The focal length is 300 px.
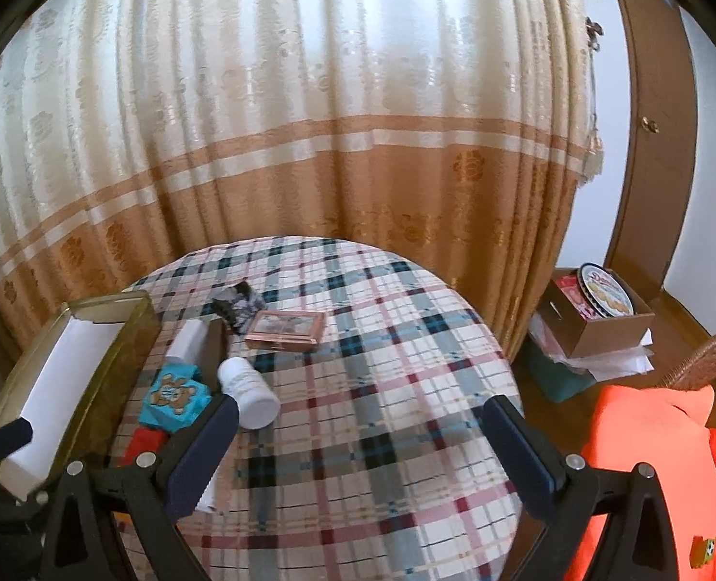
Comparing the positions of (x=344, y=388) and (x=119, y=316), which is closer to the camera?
(x=344, y=388)

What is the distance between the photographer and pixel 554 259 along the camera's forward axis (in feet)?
2.126

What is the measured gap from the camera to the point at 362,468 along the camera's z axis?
0.167 metres

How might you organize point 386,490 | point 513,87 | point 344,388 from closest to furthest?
point 386,490
point 344,388
point 513,87

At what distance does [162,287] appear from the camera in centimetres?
38.2

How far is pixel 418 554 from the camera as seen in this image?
11.2 centimetres

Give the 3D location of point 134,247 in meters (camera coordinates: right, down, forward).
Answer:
(-0.504, -0.107, 0.526)

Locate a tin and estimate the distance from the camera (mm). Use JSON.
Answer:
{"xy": [597, 312], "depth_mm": 645}

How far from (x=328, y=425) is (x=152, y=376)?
20.0 centimetres

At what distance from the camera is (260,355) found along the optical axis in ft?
0.877

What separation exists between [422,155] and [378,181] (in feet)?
0.343

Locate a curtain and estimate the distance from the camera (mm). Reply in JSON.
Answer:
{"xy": [308, 173], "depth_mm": 452}

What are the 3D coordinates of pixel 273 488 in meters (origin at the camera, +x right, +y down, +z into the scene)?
(-0.056, 0.130, 0.158)

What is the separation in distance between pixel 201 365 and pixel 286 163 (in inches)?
13.87

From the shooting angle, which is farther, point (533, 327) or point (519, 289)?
point (533, 327)

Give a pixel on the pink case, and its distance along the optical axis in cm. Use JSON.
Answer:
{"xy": [286, 330], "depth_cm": 27.1}

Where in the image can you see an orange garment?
(683, 477)

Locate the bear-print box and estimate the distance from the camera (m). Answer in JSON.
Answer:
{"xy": [176, 399], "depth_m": 0.155}

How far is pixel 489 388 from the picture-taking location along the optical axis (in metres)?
0.205

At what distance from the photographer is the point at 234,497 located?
0.493 feet

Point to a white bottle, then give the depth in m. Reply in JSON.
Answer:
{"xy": [250, 389], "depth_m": 0.191}

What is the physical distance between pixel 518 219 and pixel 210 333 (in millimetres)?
621

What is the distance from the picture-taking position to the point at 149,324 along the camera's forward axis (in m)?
0.280
